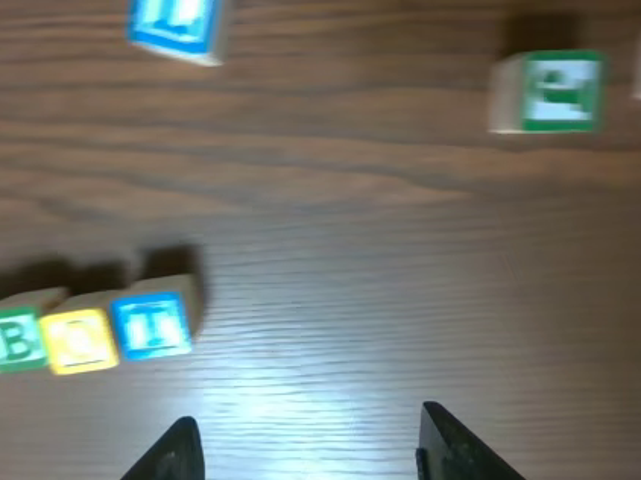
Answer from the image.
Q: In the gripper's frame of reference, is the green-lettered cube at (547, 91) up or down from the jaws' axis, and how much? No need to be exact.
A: 0.06 m up
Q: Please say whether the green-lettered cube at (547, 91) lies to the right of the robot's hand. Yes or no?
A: Yes
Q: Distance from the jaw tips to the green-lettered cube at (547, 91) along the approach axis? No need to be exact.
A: 0.13 m
